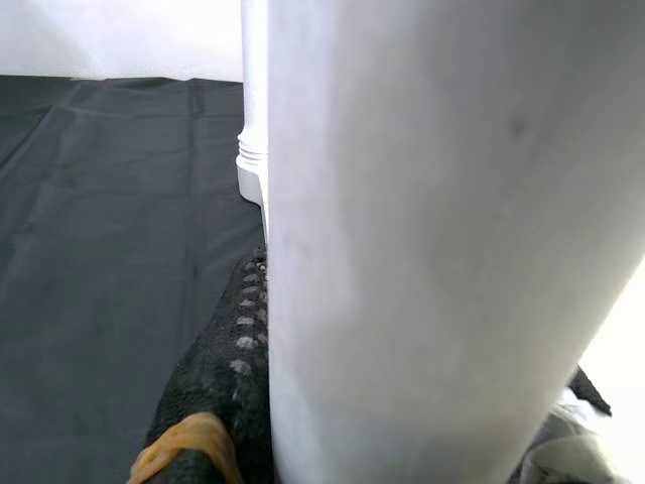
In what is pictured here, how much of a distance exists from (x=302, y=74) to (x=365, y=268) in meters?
0.026

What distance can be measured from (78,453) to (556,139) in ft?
0.738

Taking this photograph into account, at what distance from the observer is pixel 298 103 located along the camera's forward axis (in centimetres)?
5.1

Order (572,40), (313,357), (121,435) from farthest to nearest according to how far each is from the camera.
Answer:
(121,435), (313,357), (572,40)

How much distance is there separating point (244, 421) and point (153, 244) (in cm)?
25.2

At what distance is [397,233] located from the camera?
0.051 meters

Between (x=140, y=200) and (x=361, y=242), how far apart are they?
12.45 inches

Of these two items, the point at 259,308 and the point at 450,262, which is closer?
the point at 450,262

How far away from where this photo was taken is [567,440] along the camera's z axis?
0.064 meters

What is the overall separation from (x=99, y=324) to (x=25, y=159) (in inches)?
8.68

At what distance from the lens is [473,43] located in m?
0.041

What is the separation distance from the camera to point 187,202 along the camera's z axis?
33.4 centimetres

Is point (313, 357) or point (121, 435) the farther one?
point (121, 435)

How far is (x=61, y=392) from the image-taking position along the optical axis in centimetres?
20.6

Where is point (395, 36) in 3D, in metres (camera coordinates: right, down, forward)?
(0.008, -0.021, 0.043)

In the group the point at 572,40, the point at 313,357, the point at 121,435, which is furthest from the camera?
the point at 121,435

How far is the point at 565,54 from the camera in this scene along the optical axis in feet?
0.132

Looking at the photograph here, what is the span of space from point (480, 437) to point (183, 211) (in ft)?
0.974

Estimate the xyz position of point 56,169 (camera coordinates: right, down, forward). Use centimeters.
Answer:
(-23.0, -5.7, 35.7)

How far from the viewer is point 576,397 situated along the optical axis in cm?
6.7

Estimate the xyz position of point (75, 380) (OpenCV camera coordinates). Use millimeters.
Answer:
(-127, 75, 211)

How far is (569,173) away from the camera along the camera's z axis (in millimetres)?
45

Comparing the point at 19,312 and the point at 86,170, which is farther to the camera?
the point at 86,170
